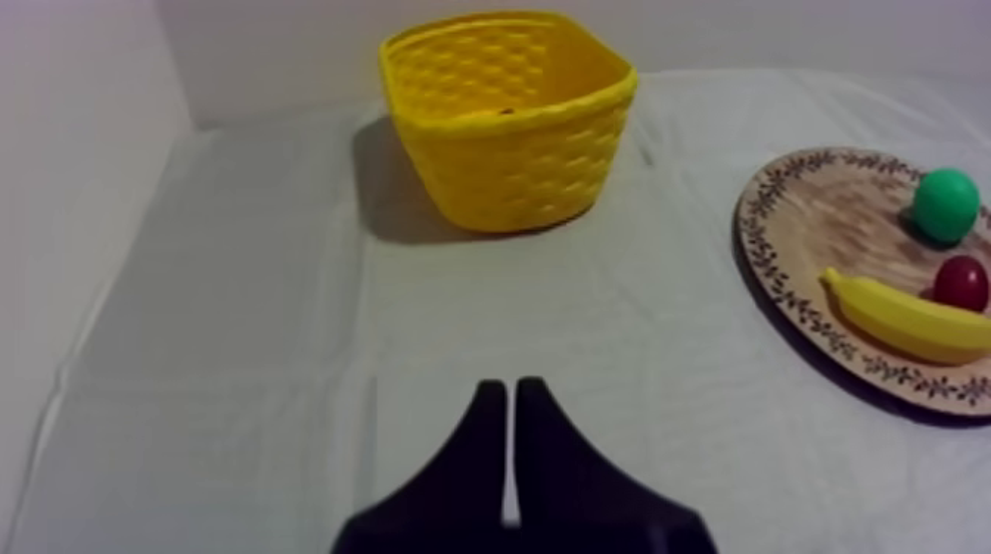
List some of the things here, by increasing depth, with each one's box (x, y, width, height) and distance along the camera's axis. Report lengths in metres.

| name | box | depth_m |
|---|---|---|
| yellow banana | [821, 268, 170, 96] | 0.304 |
| dark red ball | [932, 255, 58, 57] | 0.318 |
| yellow basket | [379, 12, 258, 219] | 0.368 |
| green ball | [911, 168, 70, 75] | 0.376 |
| brown patterned plate | [736, 147, 255, 270] | 0.444 |

